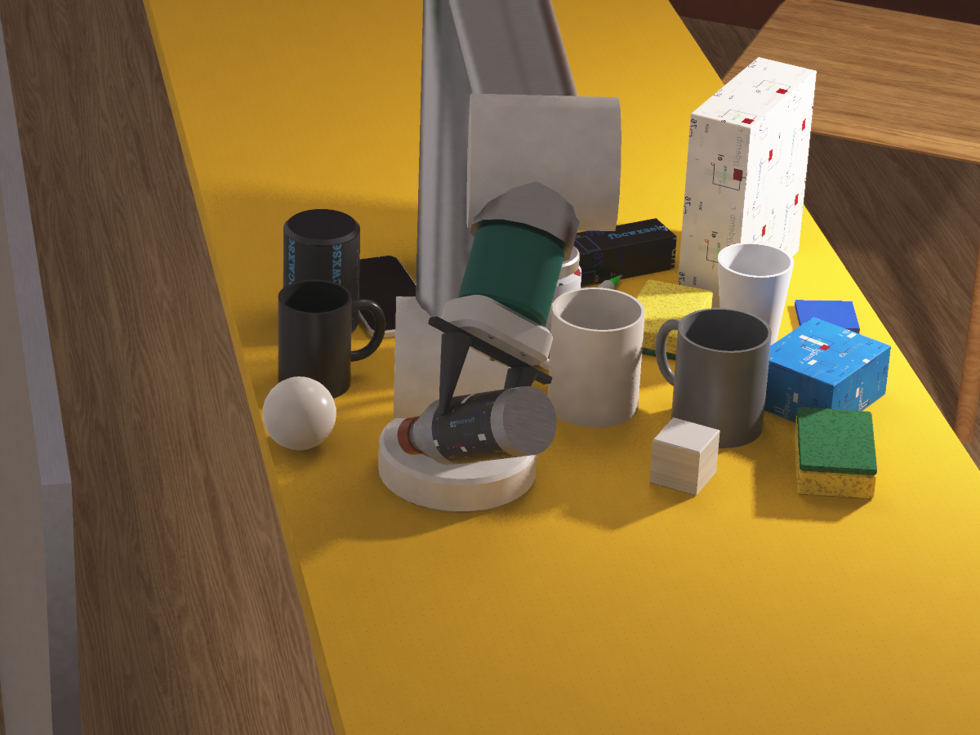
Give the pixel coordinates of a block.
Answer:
(684, 456)

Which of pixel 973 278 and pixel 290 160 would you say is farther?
pixel 973 278

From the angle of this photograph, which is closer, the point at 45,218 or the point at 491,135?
the point at 491,135

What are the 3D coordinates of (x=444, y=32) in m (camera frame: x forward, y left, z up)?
(2.493, 0.038, 0.284)

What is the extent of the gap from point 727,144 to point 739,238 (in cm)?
9.9

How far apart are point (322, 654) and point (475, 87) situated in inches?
18.81

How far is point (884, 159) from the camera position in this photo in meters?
4.982

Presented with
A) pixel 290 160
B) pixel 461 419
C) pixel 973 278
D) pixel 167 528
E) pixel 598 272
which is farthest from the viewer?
pixel 973 278

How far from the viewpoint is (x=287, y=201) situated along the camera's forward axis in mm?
3129

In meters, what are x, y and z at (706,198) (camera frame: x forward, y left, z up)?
(2.900, -0.213, 0.167)

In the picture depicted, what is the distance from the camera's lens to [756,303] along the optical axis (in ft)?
9.236

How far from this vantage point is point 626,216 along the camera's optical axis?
3126 mm

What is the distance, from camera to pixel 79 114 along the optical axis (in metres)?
5.020

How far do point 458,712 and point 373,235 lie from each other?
0.839 metres

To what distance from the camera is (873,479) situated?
2.634 m

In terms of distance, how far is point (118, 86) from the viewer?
5126 millimetres

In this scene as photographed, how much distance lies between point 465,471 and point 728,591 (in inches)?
10.26

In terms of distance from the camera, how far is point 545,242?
2.296m
